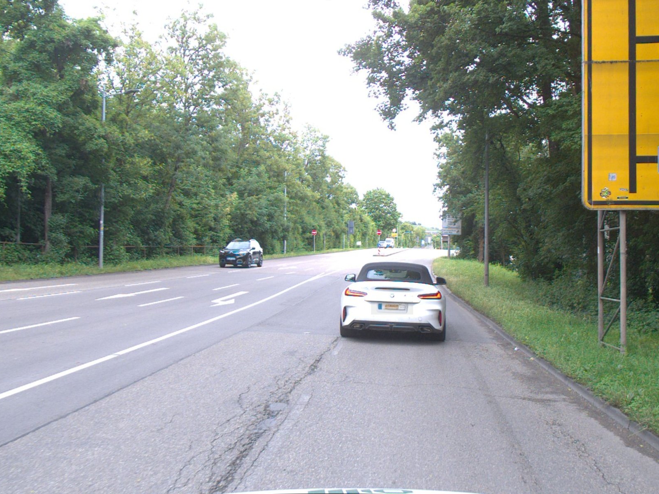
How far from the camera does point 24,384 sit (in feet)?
23.6

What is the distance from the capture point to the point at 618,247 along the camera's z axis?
18367mm

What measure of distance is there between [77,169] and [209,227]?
17702mm

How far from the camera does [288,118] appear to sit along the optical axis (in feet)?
232

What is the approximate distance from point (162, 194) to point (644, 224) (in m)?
31.2

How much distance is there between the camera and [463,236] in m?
69.9

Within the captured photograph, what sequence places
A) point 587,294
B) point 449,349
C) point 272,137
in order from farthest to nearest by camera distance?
1. point 272,137
2. point 587,294
3. point 449,349

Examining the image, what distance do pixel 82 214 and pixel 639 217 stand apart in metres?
23.6

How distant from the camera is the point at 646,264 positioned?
1401 centimetres

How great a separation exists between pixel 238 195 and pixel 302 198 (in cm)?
1735

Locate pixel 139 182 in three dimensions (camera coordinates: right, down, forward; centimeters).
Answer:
(-1112, -361, 3881)

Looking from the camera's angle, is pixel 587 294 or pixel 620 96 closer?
pixel 620 96

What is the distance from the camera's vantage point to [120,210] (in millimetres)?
32307

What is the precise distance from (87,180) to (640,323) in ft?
71.7

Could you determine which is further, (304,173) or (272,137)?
(304,173)

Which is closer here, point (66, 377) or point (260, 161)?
point (66, 377)

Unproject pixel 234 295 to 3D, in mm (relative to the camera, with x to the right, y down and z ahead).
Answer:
(-2961, 1450, 20725)

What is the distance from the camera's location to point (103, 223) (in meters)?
29.9

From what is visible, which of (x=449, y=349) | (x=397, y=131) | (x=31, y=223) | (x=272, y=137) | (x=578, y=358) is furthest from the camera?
(x=272, y=137)

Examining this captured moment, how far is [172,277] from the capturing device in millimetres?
29729

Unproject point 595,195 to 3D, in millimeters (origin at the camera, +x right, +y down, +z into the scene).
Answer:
(3750, -693, 9393)

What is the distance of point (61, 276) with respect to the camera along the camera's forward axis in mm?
25550

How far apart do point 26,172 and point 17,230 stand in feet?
14.6
